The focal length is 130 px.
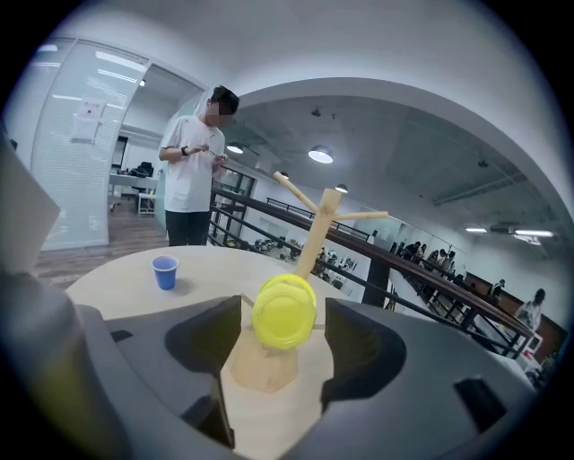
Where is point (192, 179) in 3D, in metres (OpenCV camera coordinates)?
(-0.710, -0.405, 0.891)

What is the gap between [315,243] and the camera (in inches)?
6.48

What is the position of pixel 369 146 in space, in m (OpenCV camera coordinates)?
(2.362, -2.344, 3.027)

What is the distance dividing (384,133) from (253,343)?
4.01 m

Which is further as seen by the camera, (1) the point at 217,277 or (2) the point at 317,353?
(1) the point at 217,277

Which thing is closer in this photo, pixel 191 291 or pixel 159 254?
pixel 191 291

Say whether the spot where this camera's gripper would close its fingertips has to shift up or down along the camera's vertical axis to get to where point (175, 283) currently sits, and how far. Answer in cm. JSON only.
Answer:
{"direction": "down", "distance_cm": 10.1}

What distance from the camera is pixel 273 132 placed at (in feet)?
12.66

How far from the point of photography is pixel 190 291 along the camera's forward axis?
0.33 meters

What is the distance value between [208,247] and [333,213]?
0.62m

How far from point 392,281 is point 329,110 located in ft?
18.85

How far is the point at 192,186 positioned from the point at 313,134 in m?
3.84

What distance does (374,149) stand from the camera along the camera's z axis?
303.8 cm

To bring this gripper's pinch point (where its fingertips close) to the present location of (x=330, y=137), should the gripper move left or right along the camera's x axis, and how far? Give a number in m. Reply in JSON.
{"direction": "right", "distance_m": 1.323}

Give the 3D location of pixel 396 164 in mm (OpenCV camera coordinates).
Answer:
(3423, -2036, 3185)

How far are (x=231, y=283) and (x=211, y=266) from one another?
4.66 inches

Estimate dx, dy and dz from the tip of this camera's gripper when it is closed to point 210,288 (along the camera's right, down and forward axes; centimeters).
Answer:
(-22.2, 12.3, 26.4)

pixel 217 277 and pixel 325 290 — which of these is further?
pixel 325 290

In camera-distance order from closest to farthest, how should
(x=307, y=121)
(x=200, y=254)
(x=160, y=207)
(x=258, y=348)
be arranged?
(x=258, y=348)
(x=200, y=254)
(x=160, y=207)
(x=307, y=121)

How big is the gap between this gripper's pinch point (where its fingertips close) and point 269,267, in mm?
534

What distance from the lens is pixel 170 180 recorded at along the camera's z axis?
0.81 meters

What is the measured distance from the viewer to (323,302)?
0.49 m

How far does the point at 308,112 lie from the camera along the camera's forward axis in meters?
2.56

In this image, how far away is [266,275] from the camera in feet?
1.81

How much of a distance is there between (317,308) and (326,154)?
260.0cm

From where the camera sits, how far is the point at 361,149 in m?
3.29

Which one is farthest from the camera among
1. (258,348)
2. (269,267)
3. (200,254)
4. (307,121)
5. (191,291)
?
(307,121)
